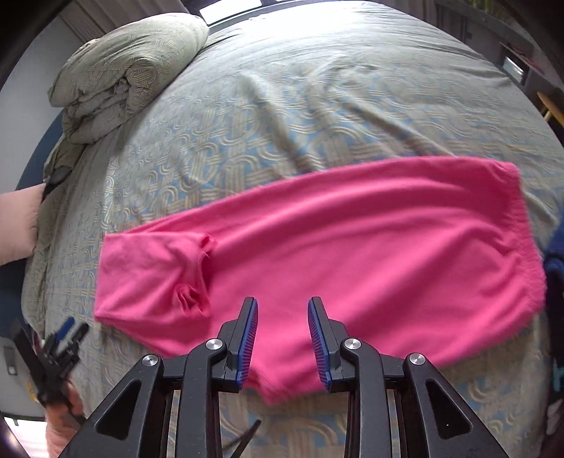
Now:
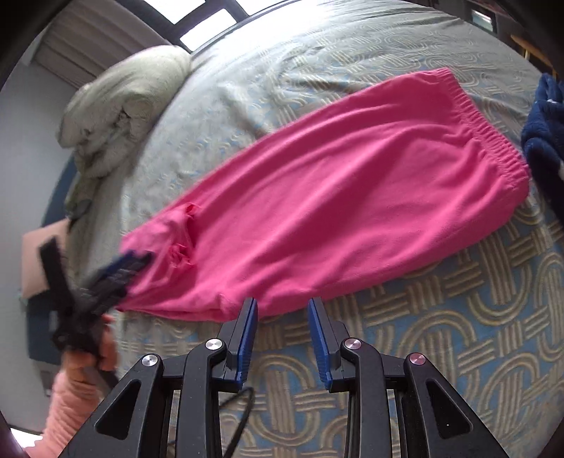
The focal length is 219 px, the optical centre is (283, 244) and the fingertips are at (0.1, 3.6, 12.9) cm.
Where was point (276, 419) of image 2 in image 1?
out of view
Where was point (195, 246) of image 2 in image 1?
[209, 291]
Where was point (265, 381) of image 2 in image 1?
[288, 438]
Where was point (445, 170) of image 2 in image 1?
[488, 278]
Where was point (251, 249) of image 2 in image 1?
[294, 323]
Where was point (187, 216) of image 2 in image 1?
[202, 253]
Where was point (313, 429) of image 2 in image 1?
out of view
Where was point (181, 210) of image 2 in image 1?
[192, 241]
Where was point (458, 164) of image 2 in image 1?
[499, 275]
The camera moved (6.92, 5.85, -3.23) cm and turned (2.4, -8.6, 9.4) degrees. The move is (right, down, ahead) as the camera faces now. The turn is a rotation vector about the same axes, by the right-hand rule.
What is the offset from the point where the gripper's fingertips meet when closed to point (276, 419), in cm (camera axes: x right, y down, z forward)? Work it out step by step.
Match in image 1: out of view, so can't triangulate
Estimated depth ≈ 14.1 cm
Right of the camera ≈ -0.6 cm
Down from the camera ≈ 14.9 cm
Offset = (right, down, depth) - fingertips = (-0.6, 14.9, 14.1) - (0.1, 3.6, 12.9) = (-0.7, 11.3, 1.2) cm
If I closed now, would that point be between the fingertips? no
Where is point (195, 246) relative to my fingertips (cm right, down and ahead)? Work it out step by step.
Match in image 1: (209, 291)
Lens distortion: small
With the camera's turn undone = (209, 291) rotated by (-2.4, 8.6, -9.4) degrees = (252, 307)
Disparity in y = 307 - 246 = 61 px
Pixels from centre = 307 - 244 = 63 px
Depth = (focal length · move down - pixels from centre · move ahead) / disparity = (219 · 5.85 - 63 · (-3.23)) / 61 = (1281.15 - (-203.49)) / 61 = 1484.64 / 61 = 24.3 cm
Right of the camera ≈ -10.4 cm
Down from the camera ≈ 0.3 cm
Offset = (right, down, depth) - fingertips = (-10.4, 0.3, 24.3) - (0.1, 3.6, 12.9) = (-10.5, -3.3, 11.4) cm
If I closed now, would that point be between the fingertips? no
